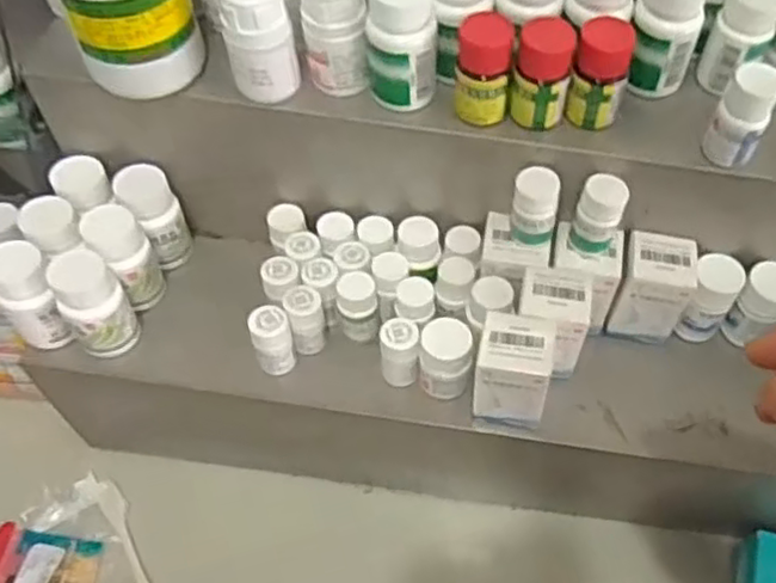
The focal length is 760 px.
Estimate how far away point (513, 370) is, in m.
0.43
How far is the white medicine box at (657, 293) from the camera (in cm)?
49.6
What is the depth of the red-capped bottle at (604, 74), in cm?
42.1
